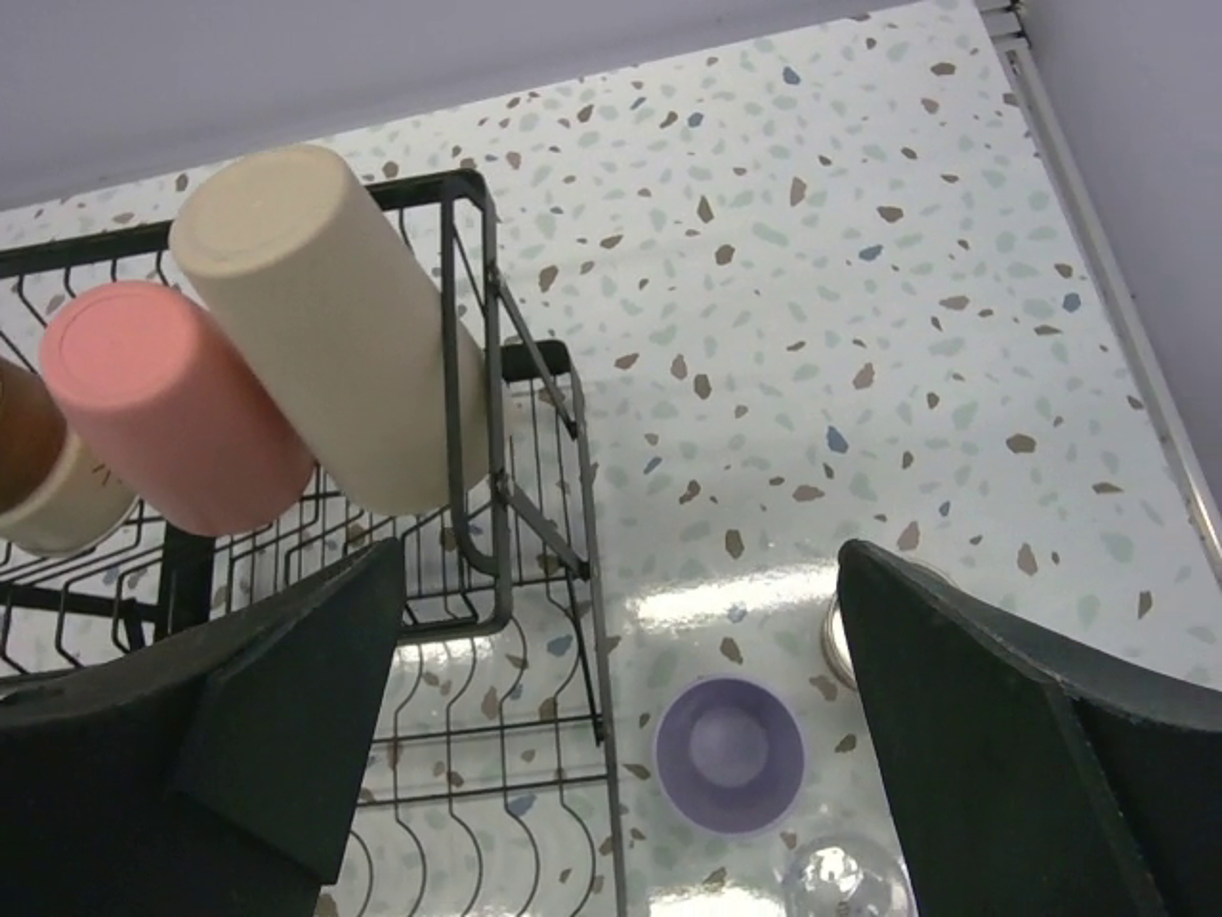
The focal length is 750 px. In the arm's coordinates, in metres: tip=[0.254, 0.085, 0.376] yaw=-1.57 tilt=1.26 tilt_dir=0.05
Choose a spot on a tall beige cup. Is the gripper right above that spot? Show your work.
Tall beige cup: pixel (325, 325)
Spot straight below the gripper: (702, 687)
Gap right in the picture: about -0.102 m
Gap up in the picture: about 0.093 m
Picture right, in the arm's axes = (cos(yaw), sin(yaw)) = (cos(-1.57), sin(-1.57)) = (0.001, -1.000)
Picture up, in the arm's axes = (-sin(yaw), cos(yaw)) = (1.000, 0.001)
Move = gap right * picture right + gap up * picture up = -0.102 * (0.001, -1.000) + 0.093 * (1.000, 0.001) = (0.093, 0.102) m
New position = tip + move = (0.254, 0.085) + (0.093, 0.102) = (0.347, 0.187) m
Length of the move = sqrt(0.093^2 + 0.102^2) = 0.138 m
Lined up (within 0.02 m)? 0.138 >= 0.02, so no
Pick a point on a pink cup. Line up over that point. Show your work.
Pink cup: pixel (172, 413)
Spot straight below the gripper: (702, 687)
Gap right in the picture: about -0.167 m
Gap up in the picture: about 0.075 m
Picture right, in the arm's axes = (cos(yaw), sin(yaw)) = (cos(-1.57), sin(-1.57)) = (0.001, -1.000)
Picture up, in the arm's axes = (-sin(yaw), cos(yaw)) = (1.000, 0.001)
Move = gap right * picture right + gap up * picture up = -0.167 * (0.001, -1.000) + 0.075 * (1.000, 0.001) = (0.075, 0.167) m
New position = tip + move = (0.254, 0.085) + (0.075, 0.167) = (0.329, 0.252) m
Length of the move = sqrt(0.075^2 + 0.167^2) = 0.183 m
Lined up before moving (within 0.02 m)? 0.183 >= 0.02, so no
